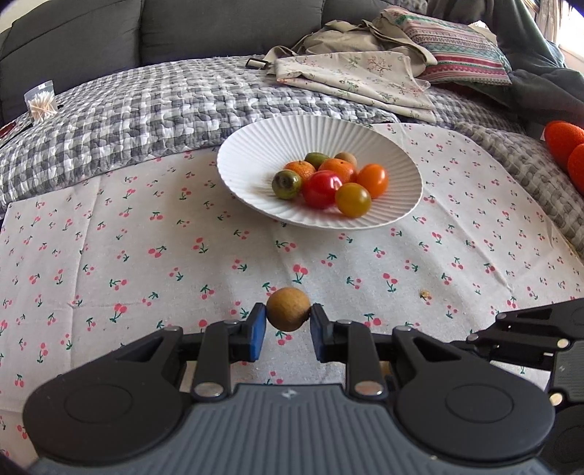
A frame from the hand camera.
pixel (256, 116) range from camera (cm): 35
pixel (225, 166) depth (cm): 25
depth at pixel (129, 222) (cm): 25
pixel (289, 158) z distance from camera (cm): 31
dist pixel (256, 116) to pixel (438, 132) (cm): 31
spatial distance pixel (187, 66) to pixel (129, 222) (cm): 52
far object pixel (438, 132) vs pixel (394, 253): pixel (438, 132)
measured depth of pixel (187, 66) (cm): 54
